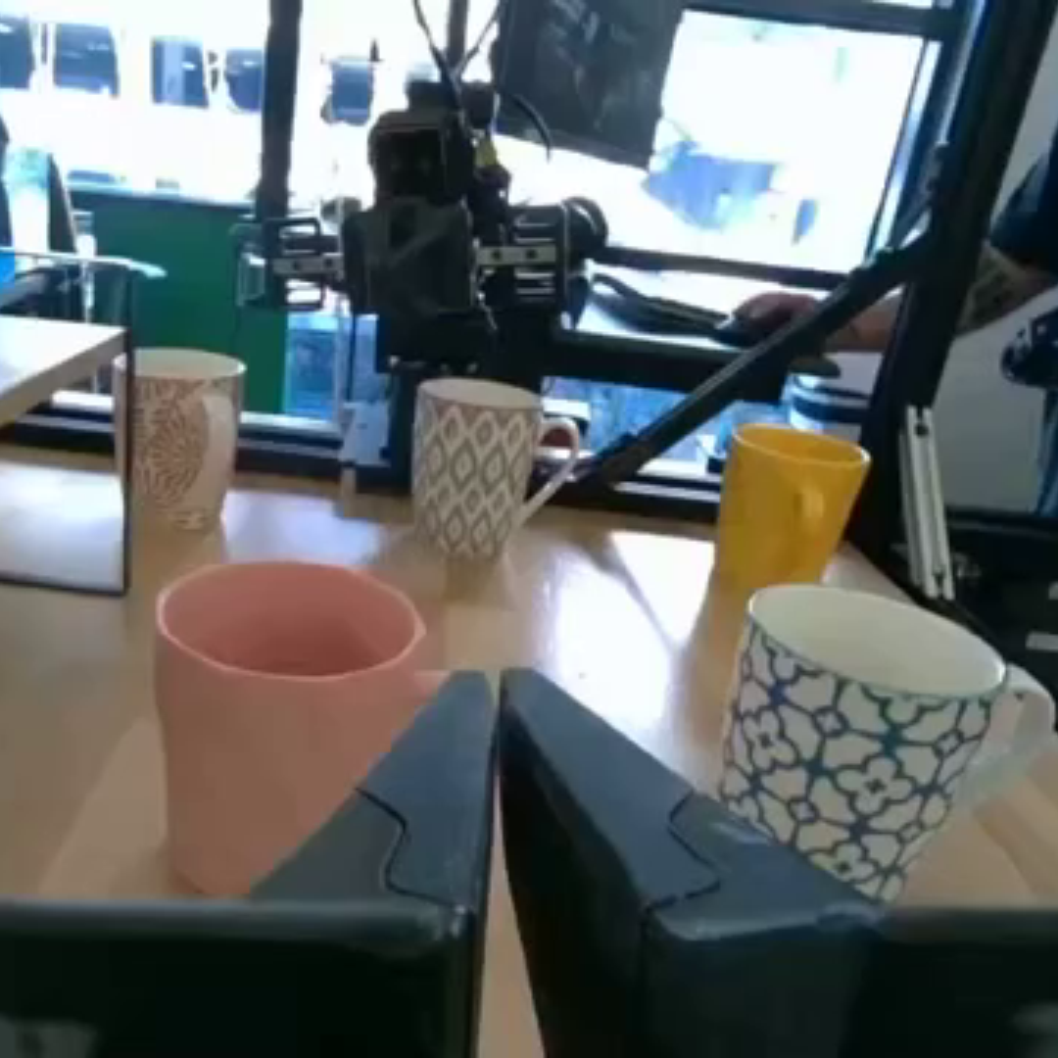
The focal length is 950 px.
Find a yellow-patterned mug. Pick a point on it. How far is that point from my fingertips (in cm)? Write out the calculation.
Where the fingertips would meet: at (487, 705), depth ≈ 11.0 cm
Yellow-patterned mug: at (797, 471), depth ≈ 59.4 cm
Forward = object depth - fingertip depth = 59.4 - 11.0 = 48.4 cm
Right of the fingertips ≈ 24.0 cm
Down from the fingertips ≈ -6.1 cm
Straight-line distance = √(forward² + right² + down²) = √(48.4² + 24.0² + (-6.1)²) = 54.4 cm
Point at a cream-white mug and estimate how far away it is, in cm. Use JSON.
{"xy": [192, 380], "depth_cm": 58.3}
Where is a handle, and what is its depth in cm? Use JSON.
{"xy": [1009, 753], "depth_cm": 30.0}
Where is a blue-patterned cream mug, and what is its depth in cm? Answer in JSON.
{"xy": [883, 724], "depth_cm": 30.7}
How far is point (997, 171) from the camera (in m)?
0.65
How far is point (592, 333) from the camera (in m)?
1.20
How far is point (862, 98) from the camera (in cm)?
293.8
